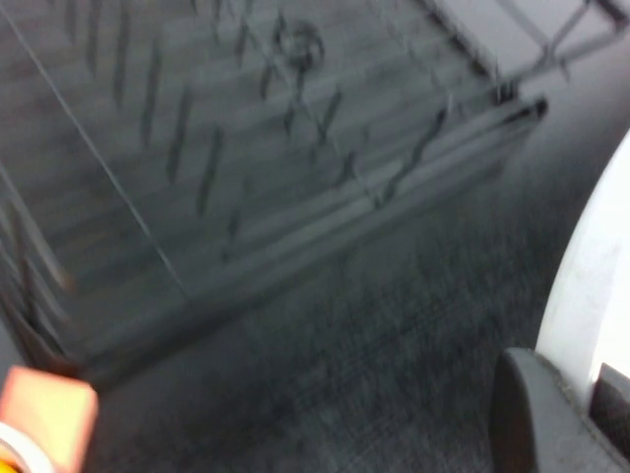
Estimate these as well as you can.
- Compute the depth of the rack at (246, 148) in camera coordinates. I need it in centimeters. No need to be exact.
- 45 cm
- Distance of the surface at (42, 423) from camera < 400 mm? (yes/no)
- yes
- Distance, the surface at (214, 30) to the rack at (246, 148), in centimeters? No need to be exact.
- 13 cm
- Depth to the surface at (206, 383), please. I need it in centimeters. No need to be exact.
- 35 cm
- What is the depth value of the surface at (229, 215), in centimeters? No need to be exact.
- 40 cm
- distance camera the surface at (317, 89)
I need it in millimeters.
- 505 mm
